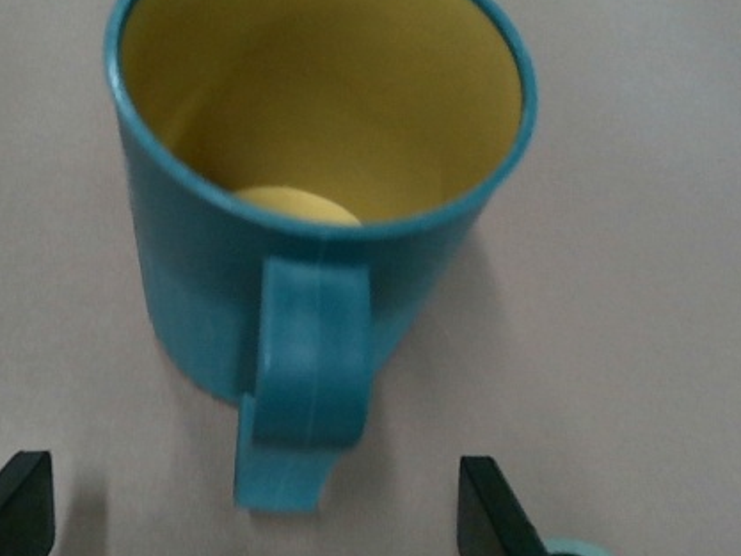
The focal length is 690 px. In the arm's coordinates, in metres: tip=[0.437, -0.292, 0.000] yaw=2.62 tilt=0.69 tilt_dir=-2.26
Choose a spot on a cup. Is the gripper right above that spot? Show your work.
Cup: at (326, 96)
Going straight down, the gripper lands at: (259, 466)
Gap right in the picture ≈ 0.014 m
Gap up in the picture ≈ 0.088 m
Picture right, in the arm's axes = (cos(yaw), sin(yaw)) = (cos(2.62), sin(2.62)) = (-0.867, 0.498)
Picture up, in the arm's axes = (-sin(yaw), cos(yaw)) = (-0.498, -0.867)
Move = gap right × picture right + gap up × picture up = 0.014 × (-0.867, 0.498) + 0.088 × (-0.498, -0.867) = (-0.056, -0.069) m
Target = tip + move = (0.437, -0.292) + (-0.056, -0.069) = (0.381, -0.361) m
Length of the move = √((-0.056)² + (-0.069)²) = 0.089 m
Lined up (within 0.02 m)? 0.089 ≥ 0.02, so no
